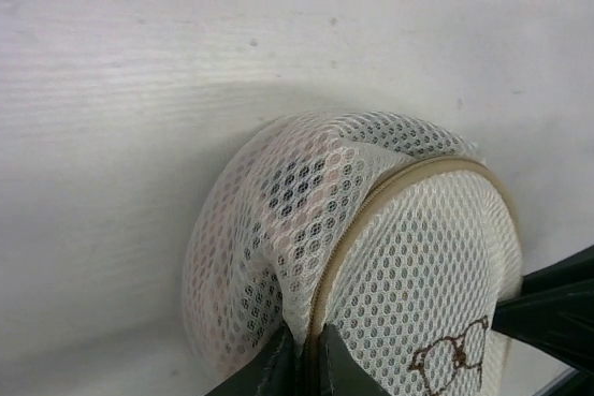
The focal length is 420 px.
Tell me the sideways offset of the brown bra pictogram relative to the end effector. (in mm)

right 67

What's the approach-axis offset to the brown bra pictogram from the fingertips? (in mm)

16

